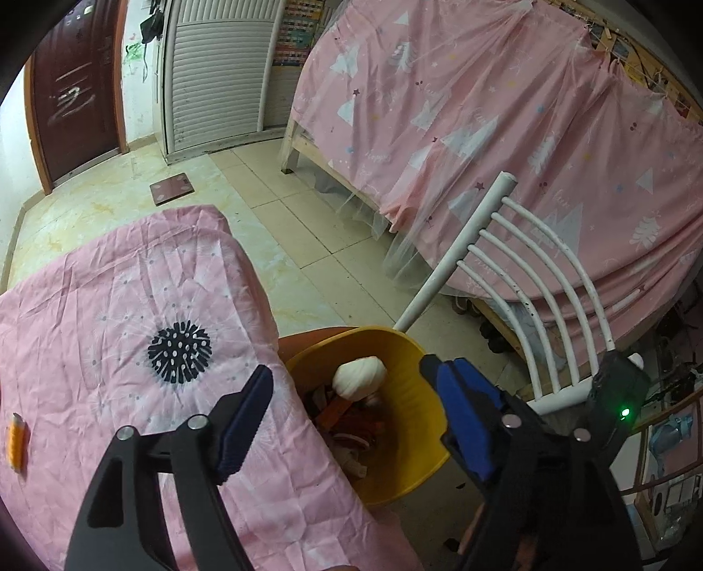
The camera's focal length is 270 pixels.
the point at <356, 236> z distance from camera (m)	1.43
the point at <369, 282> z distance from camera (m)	1.27
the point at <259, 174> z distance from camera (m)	1.54
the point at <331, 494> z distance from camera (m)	0.14
